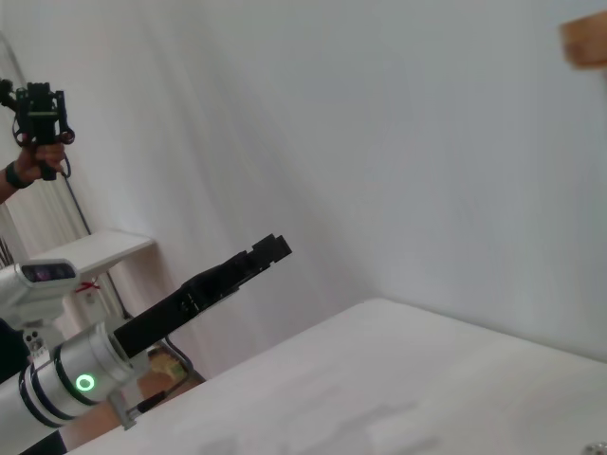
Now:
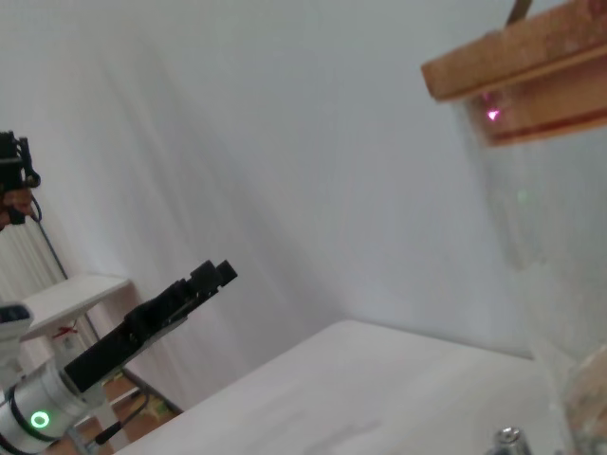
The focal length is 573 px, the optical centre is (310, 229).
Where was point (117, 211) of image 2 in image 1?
[145, 171]
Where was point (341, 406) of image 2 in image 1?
[373, 387]
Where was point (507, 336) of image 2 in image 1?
[553, 329]
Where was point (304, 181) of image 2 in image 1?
[346, 152]
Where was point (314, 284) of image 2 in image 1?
[346, 259]
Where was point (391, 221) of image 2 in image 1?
[436, 200]
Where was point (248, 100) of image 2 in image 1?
[291, 63]
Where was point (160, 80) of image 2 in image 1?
[200, 37]
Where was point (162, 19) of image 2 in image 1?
out of view
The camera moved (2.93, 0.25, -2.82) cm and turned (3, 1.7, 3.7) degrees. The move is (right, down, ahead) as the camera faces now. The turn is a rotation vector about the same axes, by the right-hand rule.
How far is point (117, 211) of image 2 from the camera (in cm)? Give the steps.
Match in image 1: (145, 171)
Lens distortion: small
Corrected for the turn = (145, 171) rotated by (-3, -1.7, -3.7) degrees = (125, 212)
Shift in x = 125 - 117 = 8 px, too small to triangulate
Depth: about 164.5 cm
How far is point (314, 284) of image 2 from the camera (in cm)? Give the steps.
Match in image 1: (346, 259)
Lens distortion: small
Corrected for the turn = (346, 259) rotated by (-3, -1.7, -3.7) degrees = (332, 287)
Shift in x = 332 - 314 = 18 px
Pixels from centre = 332 - 310 = 22 px
Depth = (focal length * move right - pixels from centre * move ahead) / shift = (573 * 2.93 - 22 * (-2.82)) / 18 = (1678.89 - (-62.04)) / 18 = 1740.93 / 18 = 96.7 cm
